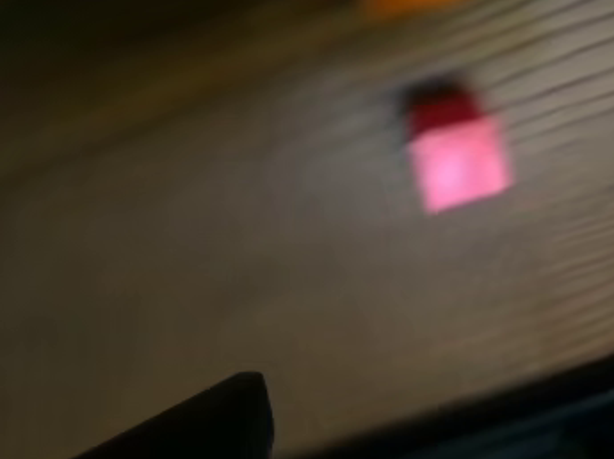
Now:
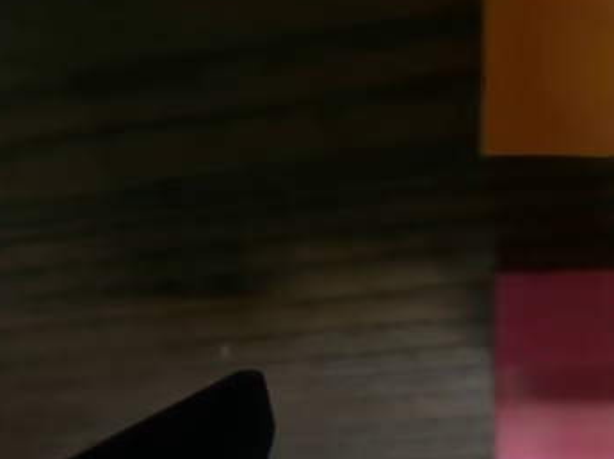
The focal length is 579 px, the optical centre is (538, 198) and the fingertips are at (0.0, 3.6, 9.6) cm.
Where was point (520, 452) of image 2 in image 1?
[438, 175]
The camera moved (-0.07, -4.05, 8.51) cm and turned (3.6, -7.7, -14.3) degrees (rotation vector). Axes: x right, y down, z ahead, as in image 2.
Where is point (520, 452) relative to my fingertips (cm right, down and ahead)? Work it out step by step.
In image 1: (438, 175)
Lens distortion: small
Corrected for the turn = (438, 175) rotated by (-3.6, 7.7, 14.3) degrees = (520, 197)
Disparity in y = 197 - 452 = -255 px
Pixels from centre = 197 - 198 = -1 px
Depth = (focal length * move down - pixels from centre * move ahead) / disparity = (579 * (-4.05) - (-1) * 8.51) / (-255) = (-2344.95 - (-8.51)) / (-255) = -2336.44 / (-255) = 9.2 cm
Right of the camera = (x - centre x) * depth / focal length = (520 - 538) * 9.2 / 579 = -0.3 cm
Down from the camera = (y - centre y) * depth / focal length = (452 - 198) * 9.2 / 579 = 4.0 cm
From the fingertips = (right, down, depth) - fingertips = (-0.3, 4.0, 9.2) - (0.0, 3.6, 9.6) = (-0.3, 0.4, -0.4) cm
Between the fingers? yes
